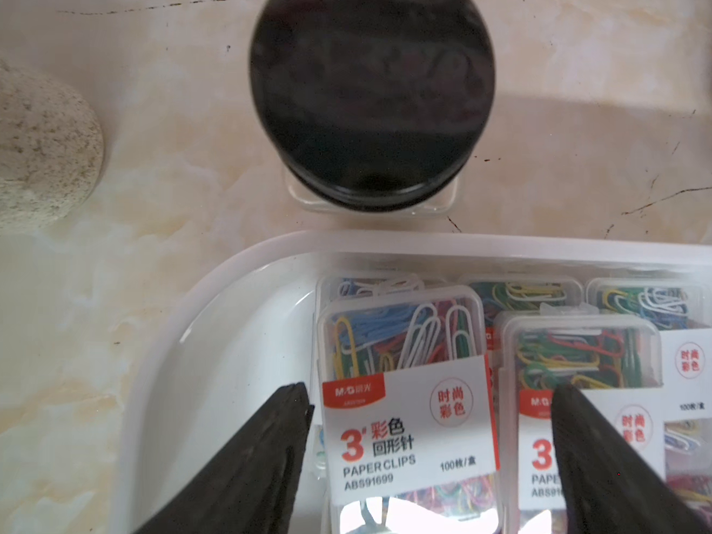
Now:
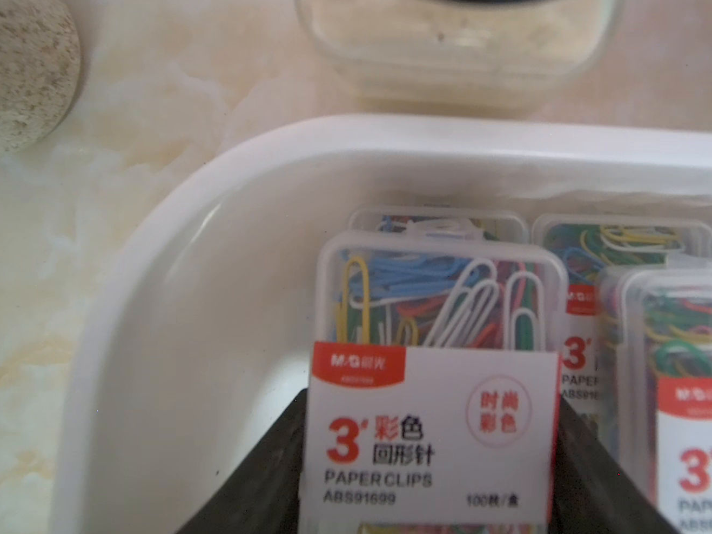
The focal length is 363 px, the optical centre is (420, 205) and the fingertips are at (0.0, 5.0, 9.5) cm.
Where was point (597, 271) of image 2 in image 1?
[495, 316]
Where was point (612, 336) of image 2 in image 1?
[498, 361]
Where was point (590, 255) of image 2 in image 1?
[498, 303]
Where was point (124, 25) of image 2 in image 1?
[140, 124]
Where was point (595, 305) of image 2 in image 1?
[492, 340]
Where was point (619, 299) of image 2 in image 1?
[502, 337]
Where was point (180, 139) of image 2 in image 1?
[182, 215]
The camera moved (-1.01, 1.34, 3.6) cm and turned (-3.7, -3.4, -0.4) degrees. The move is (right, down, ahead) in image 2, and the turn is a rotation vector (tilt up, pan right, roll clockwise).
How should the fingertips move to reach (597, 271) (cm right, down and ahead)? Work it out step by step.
In image 1: (495, 316)
Lens distortion: small
With the camera's turn undone = (495, 316) rotated by (3.7, 3.4, 0.4) degrees = (516, 293)
Disparity in x = 516 - 597 = -81 px
Pixels from centre = 516 - 420 = 96 px
Depth = (focal length * move right - pixels from centre * move ahead) / disparity = (363 * (-1.01) - 96 * 3.6) / (-81) = (-366.63 - 345.6) / (-81) = -712.23 / (-81) = 8.8 cm
Right of the camera = (x - centre x) * depth / focal length = (597 - 420) * 8.8 / 363 = 4.3 cm
Down from the camera = (y - centre y) * depth / focal length = (271 - 205) * 8.8 / 363 = 1.6 cm
Offset = (right, down, depth) - fingertips = (4.3, 1.6, 8.8) - (0.0, 5.0, 9.5) = (4.3, -3.4, -0.7) cm
Would closing now pinch that exact spot? no
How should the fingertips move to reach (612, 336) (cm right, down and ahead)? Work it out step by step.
In image 1: (498, 361)
Lens distortion: small
With the camera's turn undone = (498, 361) rotated by (3.7, 3.4, 0.4) degrees = (518, 337)
Disparity in x = 518 - 612 = -94 px
Pixels from centre = 518 - 420 = 98 px
Depth = (focal length * move right - pixels from centre * move ahead) / disparity = (363 * (-1.01) - 98 * 3.6) / (-94) = (-366.63 - 352.8) / (-94) = -719.43 / (-94) = 7.7 cm
Right of the camera ≈ 4.1 cm
Down from the camera ≈ 2.6 cm
Offset = (right, down, depth) - fingertips = (4.1, 2.6, 7.7) - (0.0, 5.0, 9.5) = (4.1, -2.4, -1.8) cm
Would closing now pinch that exact spot? no
